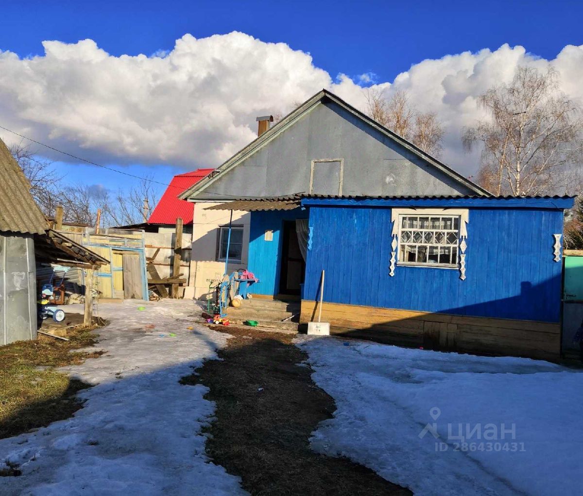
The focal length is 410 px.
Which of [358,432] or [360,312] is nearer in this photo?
[358,432]

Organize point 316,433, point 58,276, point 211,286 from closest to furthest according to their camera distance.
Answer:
1. point 316,433
2. point 58,276
3. point 211,286

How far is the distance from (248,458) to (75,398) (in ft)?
8.25

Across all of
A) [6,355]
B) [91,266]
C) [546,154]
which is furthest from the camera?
[546,154]

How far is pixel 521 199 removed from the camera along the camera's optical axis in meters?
8.68

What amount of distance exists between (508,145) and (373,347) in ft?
67.2

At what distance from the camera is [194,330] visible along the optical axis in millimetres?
9906

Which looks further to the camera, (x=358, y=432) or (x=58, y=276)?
(x=58, y=276)

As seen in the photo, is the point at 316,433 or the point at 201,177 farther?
the point at 201,177

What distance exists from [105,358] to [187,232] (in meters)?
13.0

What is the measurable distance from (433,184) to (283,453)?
10.9 metres

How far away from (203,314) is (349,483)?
9.12m

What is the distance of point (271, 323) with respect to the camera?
1067 cm

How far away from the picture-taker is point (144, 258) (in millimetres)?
14812

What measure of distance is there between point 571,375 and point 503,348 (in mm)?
2814

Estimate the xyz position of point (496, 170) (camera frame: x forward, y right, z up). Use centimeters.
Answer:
(2508, 1249, 471)

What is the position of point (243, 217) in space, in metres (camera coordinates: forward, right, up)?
(15.47, -1.81, 1.16)

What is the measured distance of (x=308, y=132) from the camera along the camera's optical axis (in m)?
14.4

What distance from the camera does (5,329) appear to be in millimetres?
7312

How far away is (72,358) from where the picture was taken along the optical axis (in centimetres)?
682

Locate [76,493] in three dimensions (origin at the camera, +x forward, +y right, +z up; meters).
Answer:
(2.89, -1.51, -1.72)

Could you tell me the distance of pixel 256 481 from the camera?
3.39 m

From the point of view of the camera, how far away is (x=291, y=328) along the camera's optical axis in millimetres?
10414
